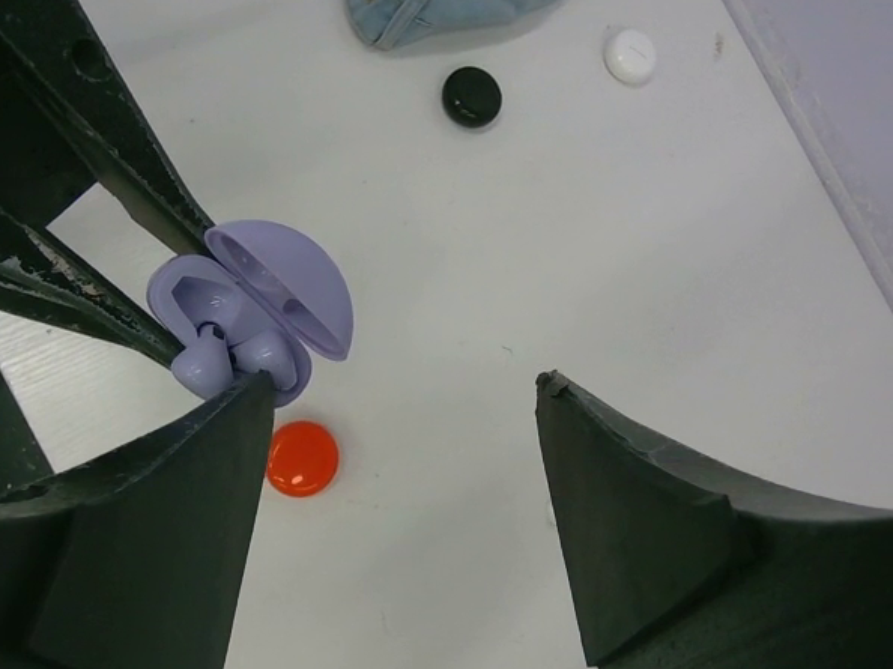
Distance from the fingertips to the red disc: 250 mm.
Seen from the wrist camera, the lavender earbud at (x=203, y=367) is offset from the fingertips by 48 mm to the left.
